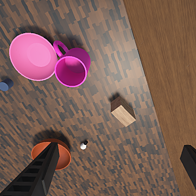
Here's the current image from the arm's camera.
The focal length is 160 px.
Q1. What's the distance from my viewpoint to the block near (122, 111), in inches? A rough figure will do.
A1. ~18 in

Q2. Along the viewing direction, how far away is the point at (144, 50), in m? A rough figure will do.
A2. ~1.10 m

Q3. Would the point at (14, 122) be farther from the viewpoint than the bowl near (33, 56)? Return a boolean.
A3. true

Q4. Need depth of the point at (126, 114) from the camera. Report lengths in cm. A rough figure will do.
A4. ~47 cm

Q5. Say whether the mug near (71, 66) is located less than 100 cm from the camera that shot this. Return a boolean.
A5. true

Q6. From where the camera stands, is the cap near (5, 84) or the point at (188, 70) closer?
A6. the cap near (5, 84)

